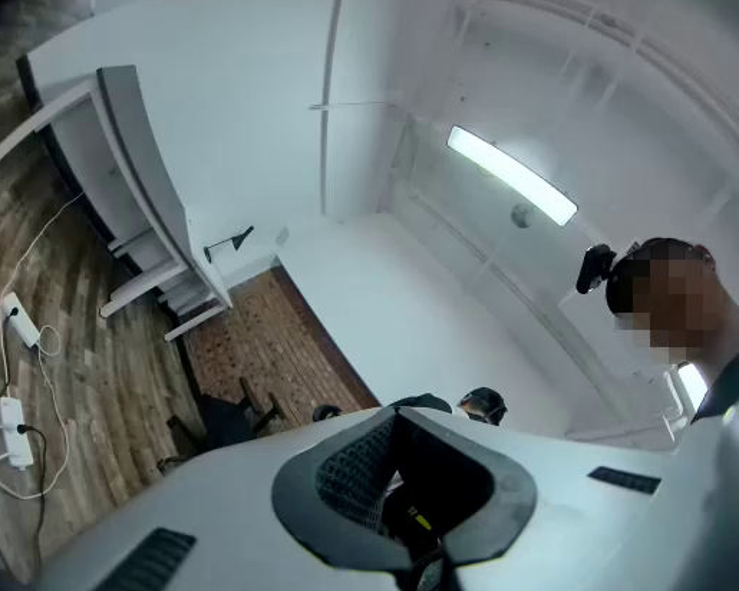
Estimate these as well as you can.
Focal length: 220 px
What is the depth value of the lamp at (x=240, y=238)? 6 feet.
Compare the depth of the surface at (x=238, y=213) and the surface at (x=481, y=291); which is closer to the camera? The surface at (x=238, y=213).
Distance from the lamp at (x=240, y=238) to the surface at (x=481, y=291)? 8 feet.
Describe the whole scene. This is a tilted, wide-angle view of a room with white walls, a brick section and a bright ceiling light. A person with a dark device on their head is at the right, and part of another person's head shows beyond a pale surface. Black gripper parts are in the foreground, with furniture and cables to the left.
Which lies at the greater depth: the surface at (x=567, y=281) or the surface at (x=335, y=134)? The surface at (x=335, y=134).
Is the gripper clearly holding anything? No, a dark item with a yellow mark is visible through the opening in the black gripper parts, but it isn't clear that it is being held.
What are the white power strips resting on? The white power strips are on the wood-look floor.
